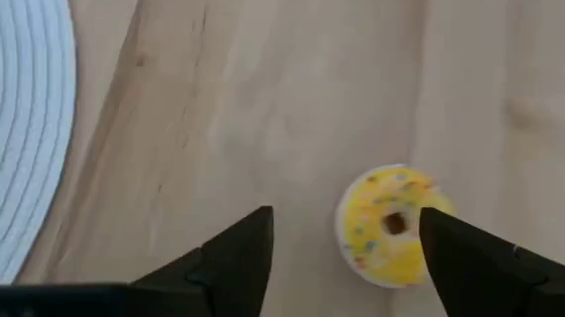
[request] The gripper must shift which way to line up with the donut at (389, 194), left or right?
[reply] Right.
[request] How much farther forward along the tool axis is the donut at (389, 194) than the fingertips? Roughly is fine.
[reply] Approx. 0.03m.
